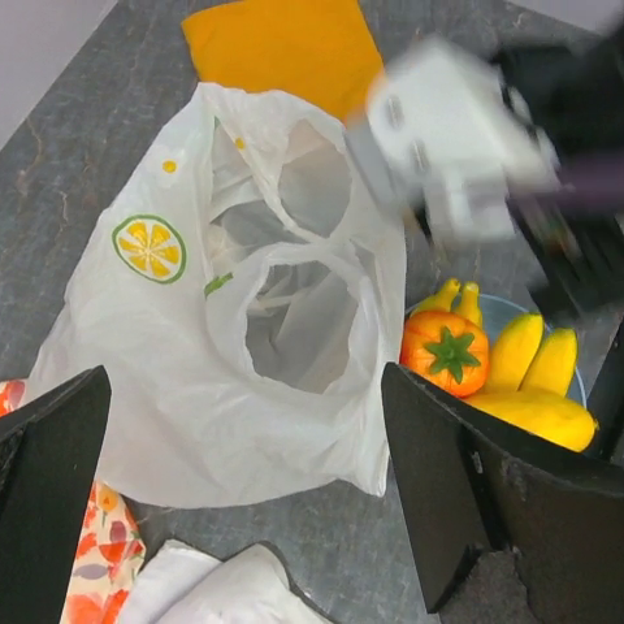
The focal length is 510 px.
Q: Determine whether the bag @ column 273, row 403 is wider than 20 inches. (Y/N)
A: N
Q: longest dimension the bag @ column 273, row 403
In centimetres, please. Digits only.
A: 35.0
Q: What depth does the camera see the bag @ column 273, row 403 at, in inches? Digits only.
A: 12.4
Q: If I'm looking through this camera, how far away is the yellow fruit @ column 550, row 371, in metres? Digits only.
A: 0.429
